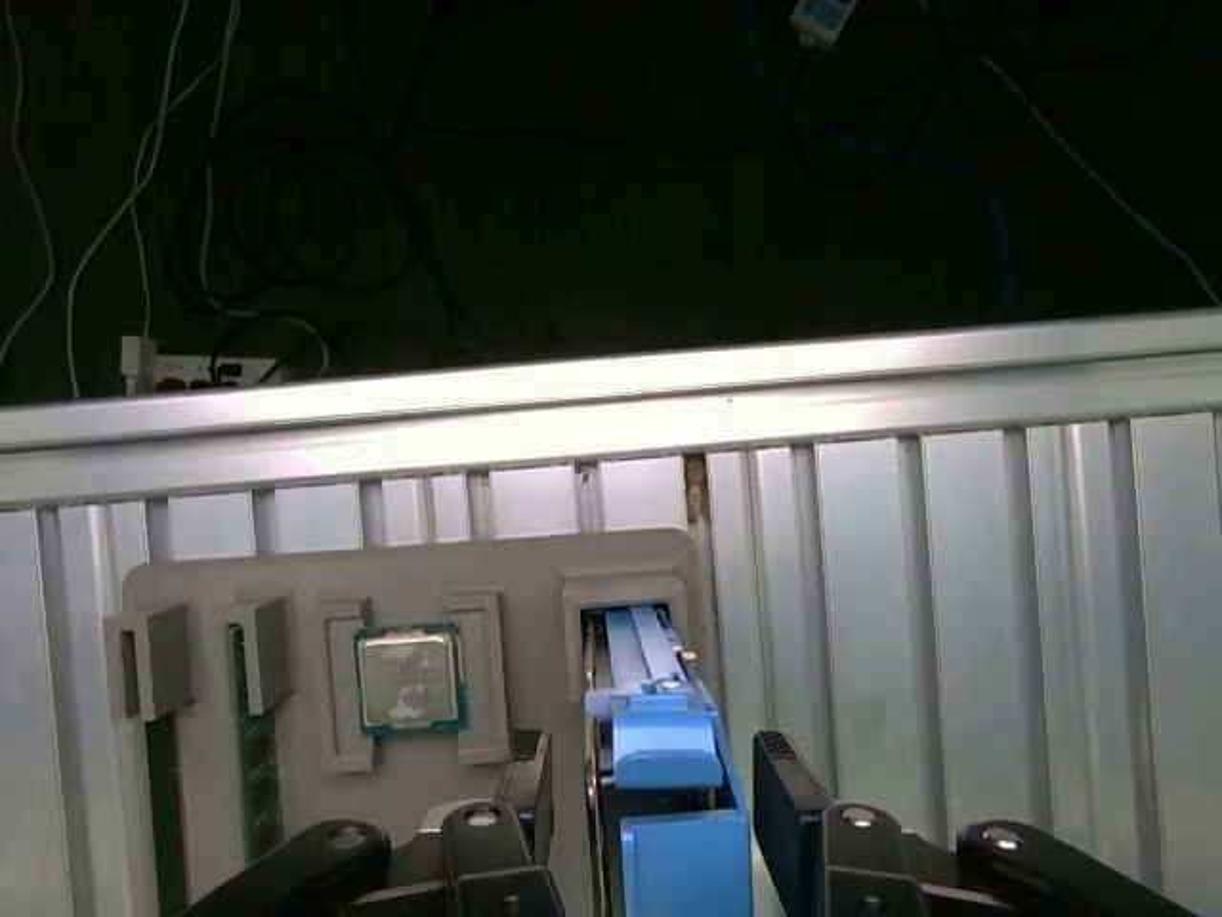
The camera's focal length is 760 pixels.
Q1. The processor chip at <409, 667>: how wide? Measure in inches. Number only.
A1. 1.4

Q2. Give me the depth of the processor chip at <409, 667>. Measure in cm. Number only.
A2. 25.7

